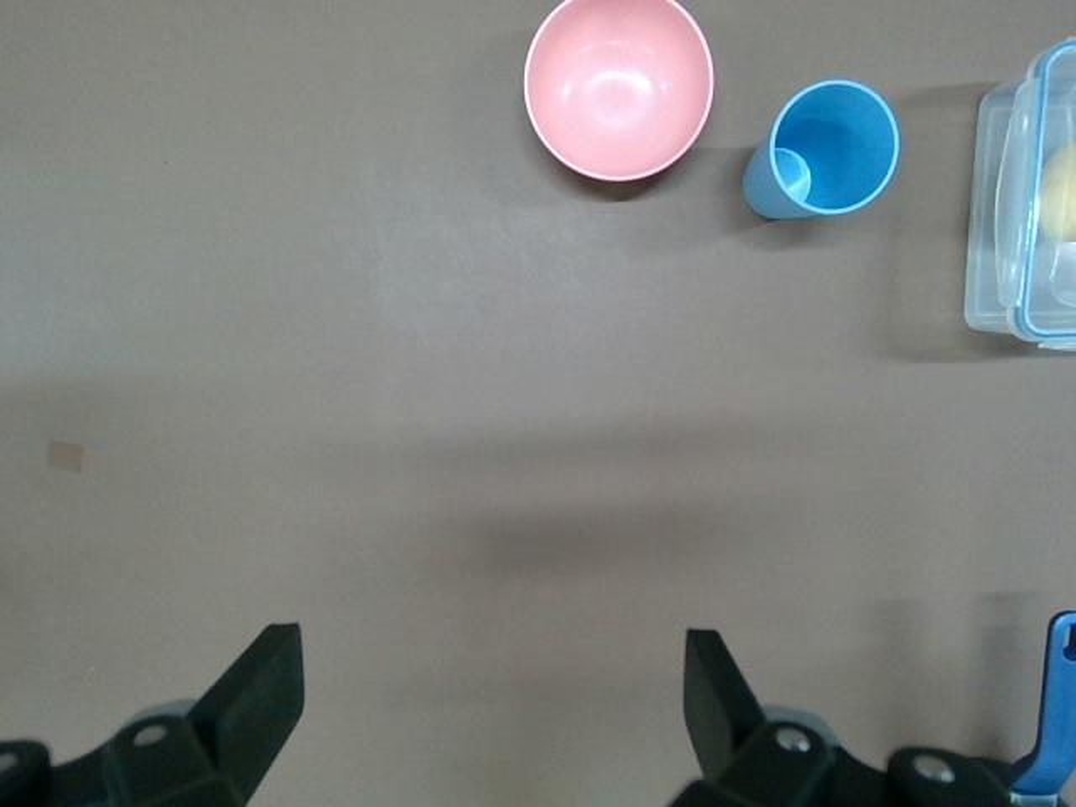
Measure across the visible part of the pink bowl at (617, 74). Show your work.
True size ≈ 13.5 cm
Opposite edges: (525, 90), (712, 90)
Size in the image = 712 - 525 = 187 px
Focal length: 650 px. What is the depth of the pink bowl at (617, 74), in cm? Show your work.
Distance from the camera = focal length × true size / size in the image = 650 × 13.5 / 187 = 46.9 cm
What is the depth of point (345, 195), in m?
0.524
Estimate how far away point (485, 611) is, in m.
0.567
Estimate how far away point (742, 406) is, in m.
0.543
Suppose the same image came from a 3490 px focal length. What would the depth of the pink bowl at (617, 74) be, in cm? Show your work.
Distance from the camera = focal length × true size / size in the image = 3490 × 13.5 / 187 = 252.0 cm
